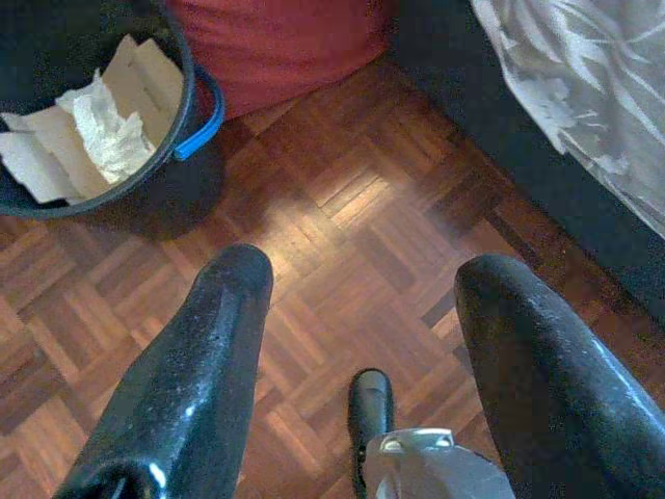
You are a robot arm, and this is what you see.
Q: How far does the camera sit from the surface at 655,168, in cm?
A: 45.1 centimetres.
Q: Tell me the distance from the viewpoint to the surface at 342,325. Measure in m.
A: 0.683 metres.
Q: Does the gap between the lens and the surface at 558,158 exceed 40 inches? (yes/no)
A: No.
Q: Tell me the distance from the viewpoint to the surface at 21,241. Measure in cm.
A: 72.1 centimetres.
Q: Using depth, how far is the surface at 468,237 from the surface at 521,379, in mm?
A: 666 millimetres.
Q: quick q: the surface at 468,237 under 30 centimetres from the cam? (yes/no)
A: No.
